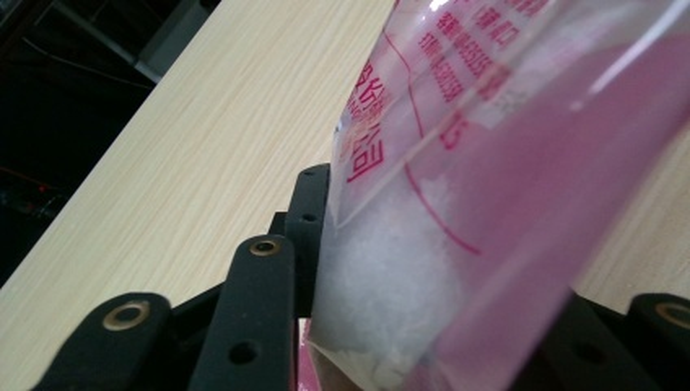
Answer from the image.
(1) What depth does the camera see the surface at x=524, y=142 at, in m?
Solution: 0.061m.
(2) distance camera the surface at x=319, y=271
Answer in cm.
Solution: 8.2cm.
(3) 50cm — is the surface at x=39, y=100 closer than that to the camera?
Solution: No.
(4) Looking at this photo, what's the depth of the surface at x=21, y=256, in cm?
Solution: 109.0cm.
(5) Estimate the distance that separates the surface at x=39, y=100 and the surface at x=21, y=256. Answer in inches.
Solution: 24.2in.
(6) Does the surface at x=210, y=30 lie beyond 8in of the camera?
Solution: Yes.
